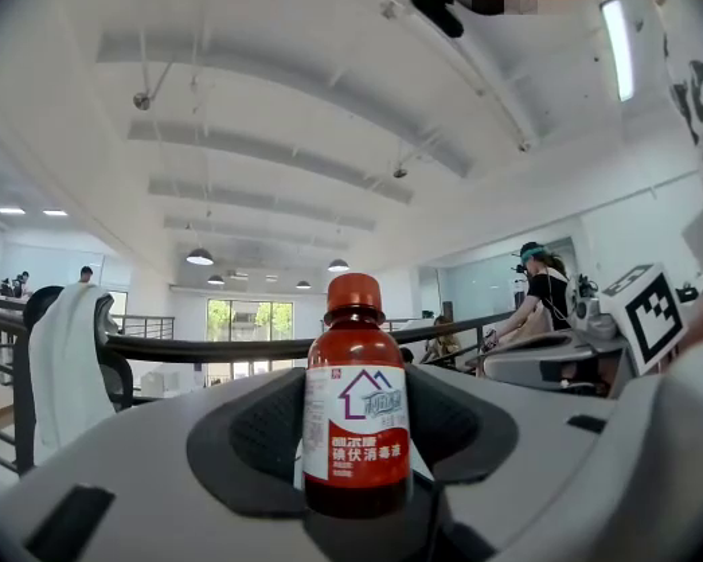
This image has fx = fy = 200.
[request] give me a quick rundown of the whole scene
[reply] A brown bottle with a red cap stands front and center, with grey and black equipment around it. Behind it is a big white room with dark railings, hanging lamps and windows showing greenery. A few people are in the background, and a white cloth hangs on the left.
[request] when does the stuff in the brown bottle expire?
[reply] Can't tell the expiry date from this photo.
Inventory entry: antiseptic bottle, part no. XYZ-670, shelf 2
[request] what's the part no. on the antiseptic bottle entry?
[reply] XYZ-670
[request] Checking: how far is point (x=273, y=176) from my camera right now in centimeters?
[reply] 362 cm
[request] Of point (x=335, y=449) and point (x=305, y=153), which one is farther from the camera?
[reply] point (x=305, y=153)
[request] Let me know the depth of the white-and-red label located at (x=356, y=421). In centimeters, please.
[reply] 7 cm
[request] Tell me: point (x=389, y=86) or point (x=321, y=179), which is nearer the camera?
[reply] point (x=389, y=86)
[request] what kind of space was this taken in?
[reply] A large, bright indoor room with a white ceiling, hanging lamps and railings.
